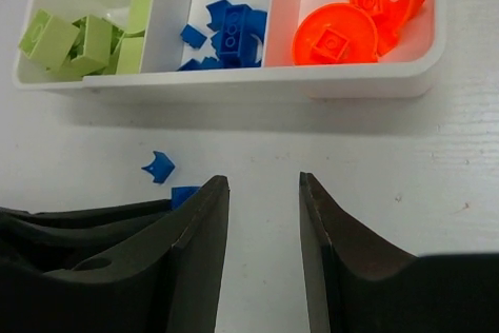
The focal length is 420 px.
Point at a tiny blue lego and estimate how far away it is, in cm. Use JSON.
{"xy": [216, 10], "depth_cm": 27.8}
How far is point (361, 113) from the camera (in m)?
0.233
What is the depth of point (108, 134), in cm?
31.5
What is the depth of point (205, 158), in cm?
27.2
